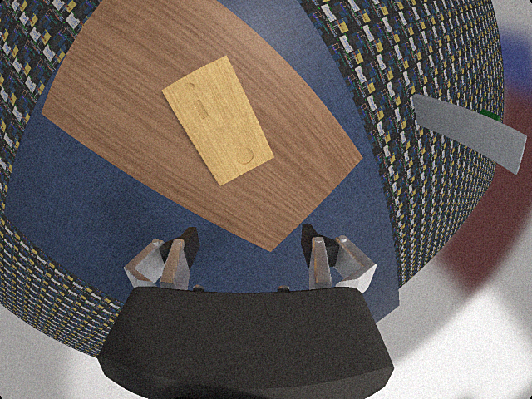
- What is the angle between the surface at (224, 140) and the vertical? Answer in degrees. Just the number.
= 90
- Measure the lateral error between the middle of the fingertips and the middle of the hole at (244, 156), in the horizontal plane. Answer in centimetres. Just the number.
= 2.6
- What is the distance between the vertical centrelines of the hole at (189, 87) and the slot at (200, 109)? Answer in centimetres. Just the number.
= 2.9
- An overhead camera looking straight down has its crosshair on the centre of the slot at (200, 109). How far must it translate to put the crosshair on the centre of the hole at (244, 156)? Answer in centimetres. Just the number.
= 8.3
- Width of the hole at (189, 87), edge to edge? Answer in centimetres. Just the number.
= 1.2
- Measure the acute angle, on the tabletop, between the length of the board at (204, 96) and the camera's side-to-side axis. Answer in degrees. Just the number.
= 67
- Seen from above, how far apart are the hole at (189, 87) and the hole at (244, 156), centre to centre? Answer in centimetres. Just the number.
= 11.1
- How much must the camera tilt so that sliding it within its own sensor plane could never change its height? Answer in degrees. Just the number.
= 36
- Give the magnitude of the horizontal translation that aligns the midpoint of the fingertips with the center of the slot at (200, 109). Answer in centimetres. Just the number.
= 7.1
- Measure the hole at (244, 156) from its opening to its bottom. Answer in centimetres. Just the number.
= 0.3
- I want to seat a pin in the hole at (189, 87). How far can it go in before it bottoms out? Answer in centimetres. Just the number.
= 0.3
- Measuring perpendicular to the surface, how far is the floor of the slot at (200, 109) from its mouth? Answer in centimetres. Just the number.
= 0.4
